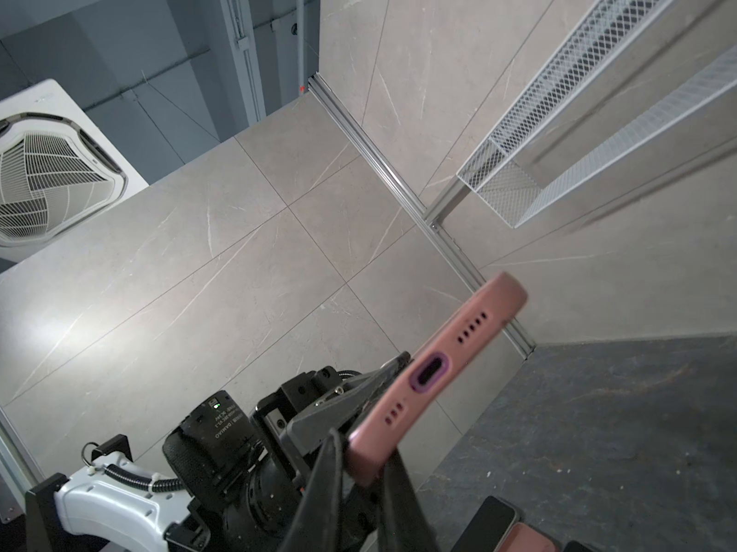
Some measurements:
Let me know the depth of the pink case located at (445,354).
The depth at the pink case located at (445,354) is 9 centimeters.

Give the depth of pixel (62,165) relative to the camera.
The depth at pixel (62,165) is 173 centimeters.

Does pixel (711,129) or pixel (32,115) sit farther from the camera?
Between pixel (711,129) and pixel (32,115), the greater distance from the camera belongs to pixel (32,115).

If I drew a straight line from pixel (62,165) to pixel (519,126), how long would it be?
The segment joining pixel (62,165) and pixel (519,126) has a length of 237 centimeters.

Identify whichever of pixel (99,372) and pixel (519,126) lies farther from the camera.
Between pixel (519,126) and pixel (99,372), the one that lies farther from the camera is pixel (99,372).

